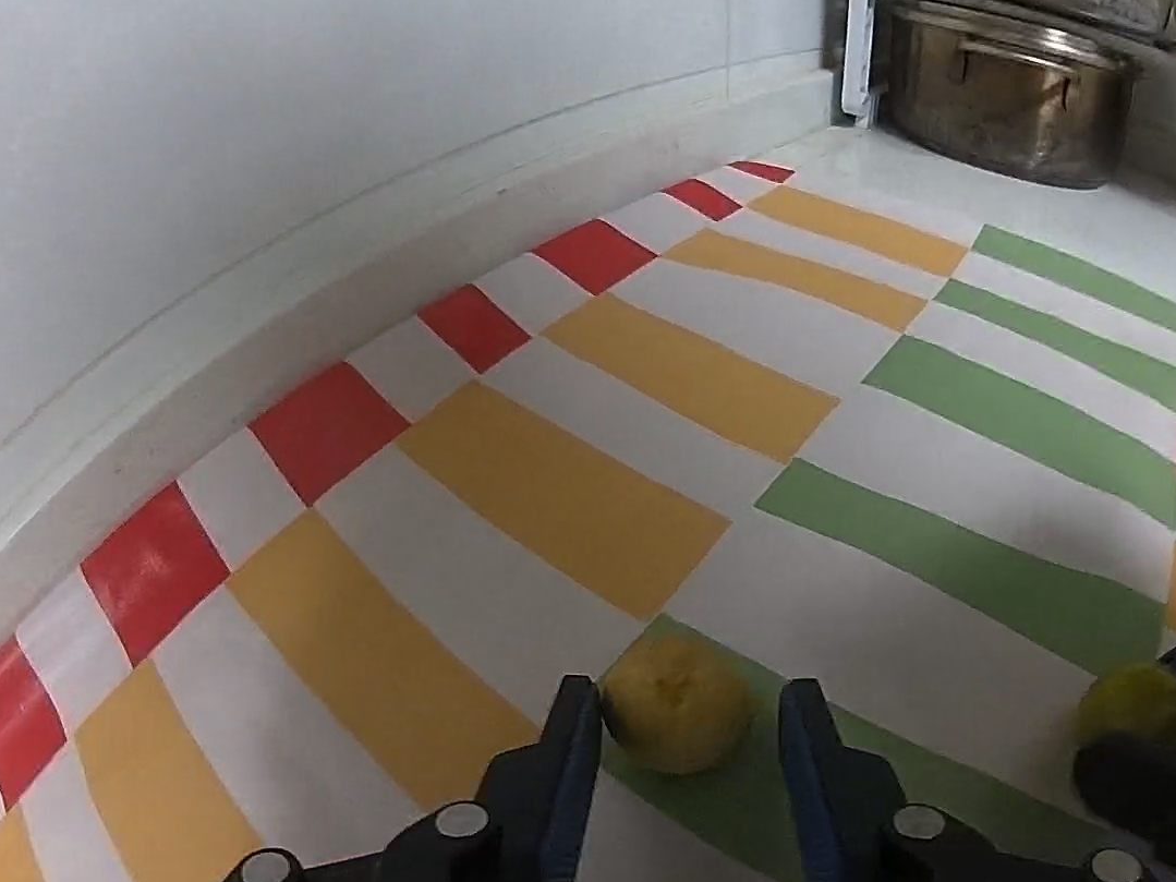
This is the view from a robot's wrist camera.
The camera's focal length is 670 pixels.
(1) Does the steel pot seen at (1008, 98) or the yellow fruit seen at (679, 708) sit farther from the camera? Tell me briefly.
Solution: The steel pot, by depth.
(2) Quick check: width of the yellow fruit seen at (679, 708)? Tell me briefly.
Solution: Around 28 mm, I'd say.
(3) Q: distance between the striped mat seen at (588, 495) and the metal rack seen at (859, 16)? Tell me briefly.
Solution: Roughly 419 mm.
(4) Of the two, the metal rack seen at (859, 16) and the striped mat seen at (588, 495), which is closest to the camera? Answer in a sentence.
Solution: I'd say the striped mat.
